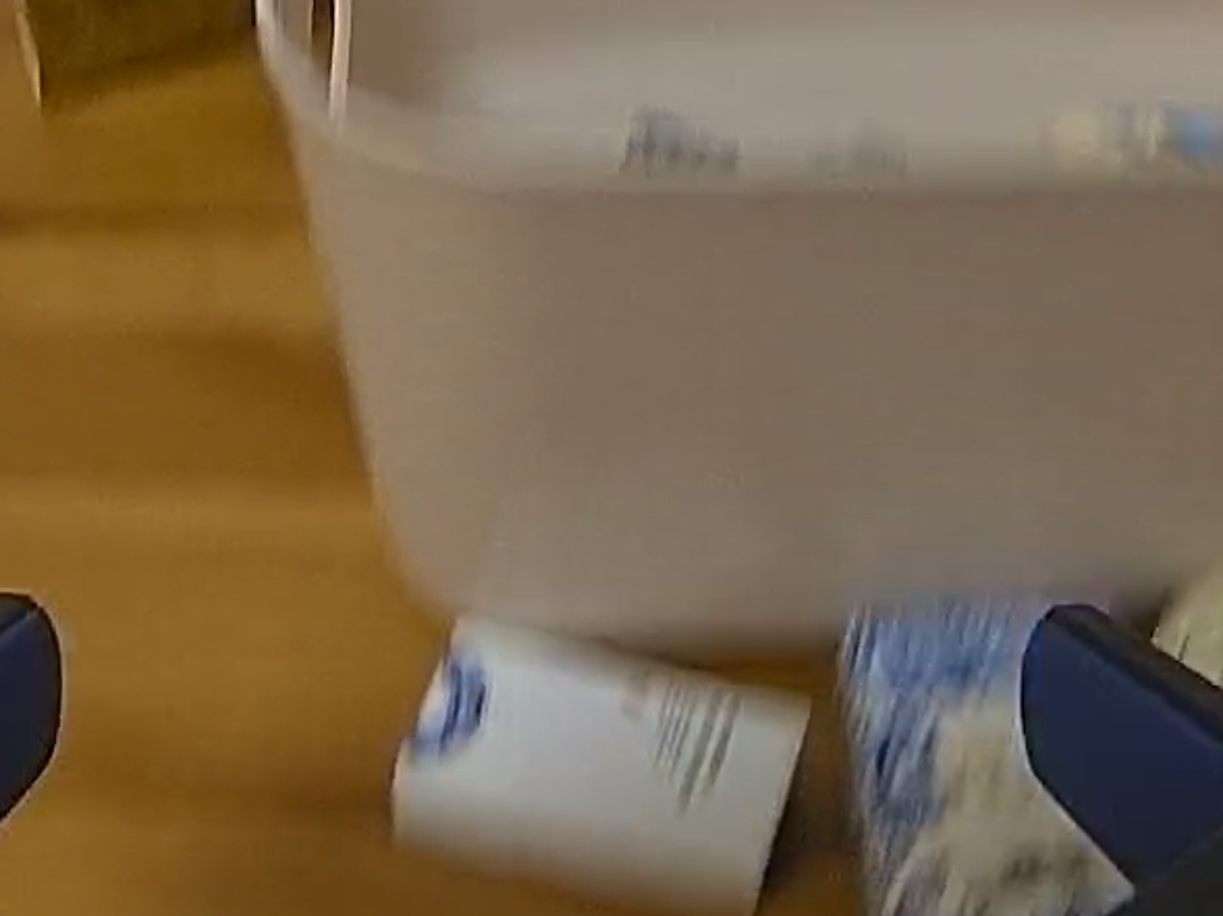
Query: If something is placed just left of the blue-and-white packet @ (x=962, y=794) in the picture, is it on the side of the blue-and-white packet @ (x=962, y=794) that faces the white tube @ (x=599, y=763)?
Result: yes
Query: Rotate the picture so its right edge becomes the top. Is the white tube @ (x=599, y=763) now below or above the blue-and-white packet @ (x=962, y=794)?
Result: below
